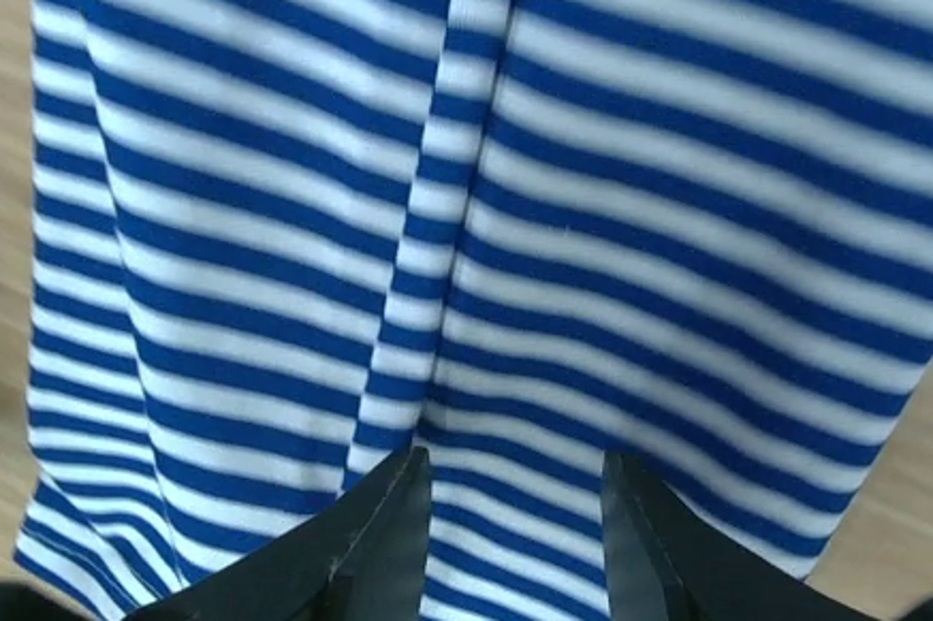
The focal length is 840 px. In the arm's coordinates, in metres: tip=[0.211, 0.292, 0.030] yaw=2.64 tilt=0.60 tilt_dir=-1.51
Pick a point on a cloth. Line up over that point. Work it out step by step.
Cloth: pixel (515, 165)
Where the gripper would land: (525, 451)
Offset right in the picture ≈ 0.000 m
Offset up in the picture ≈ 0.052 m
Picture right, in the arm's axes = (cos(yaw), sin(yaw)) = (cos(2.64), sin(2.64)) = (-0.877, 0.481)
Picture up, in the arm's axes = (-sin(yaw), cos(yaw)) = (-0.481, -0.877)
Move = offset right × picture right + offset up × picture up = 0.000 × (-0.877, 0.481) + 0.052 × (-0.481, -0.877) = (-0.025, -0.046) m
Target = tip + move = (0.211, 0.292) + (-0.025, -0.046) = (0.186, 0.246) m
Distance to move = √((-0.025)² + (-0.046)²) = 0.052 m
Already lined up (within 0.02 m)? 0.052 ≥ 0.02, so no
